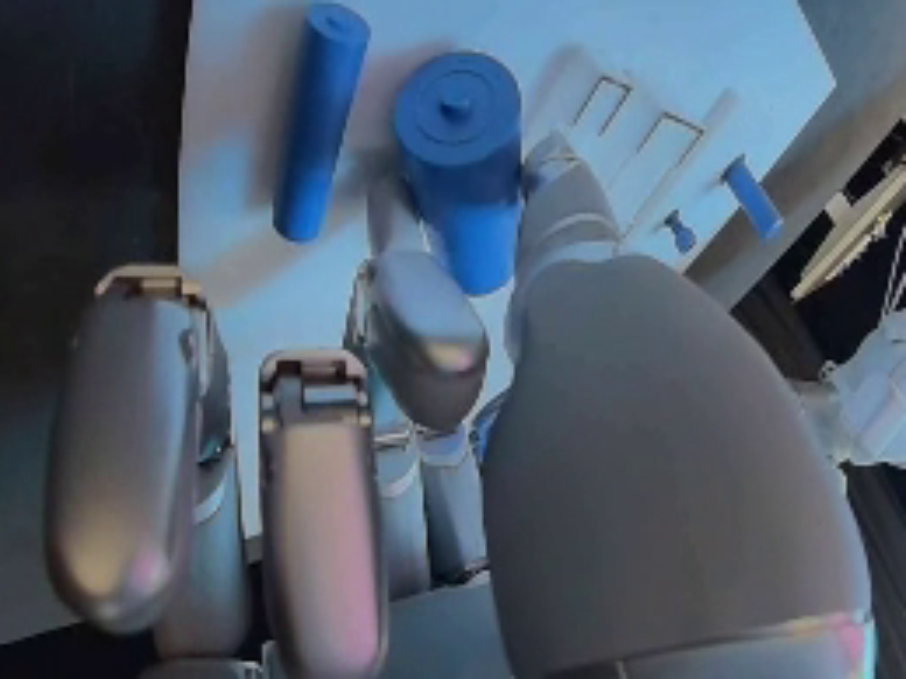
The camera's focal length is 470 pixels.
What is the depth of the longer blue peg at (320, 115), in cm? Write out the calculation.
Physical span ~ 5.2 cm
Opposite edges: (297, 243), (340, 6)
Span in the image = sqrt((340 - 297)**2 + (243 - 6)**2) = 241 px
Depth = focal length * physical span / span in the image = 470 * 5.2 / 241 = 10.1 cm
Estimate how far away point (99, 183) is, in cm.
8.9
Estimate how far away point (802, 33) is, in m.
0.210
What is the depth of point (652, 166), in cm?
18.5
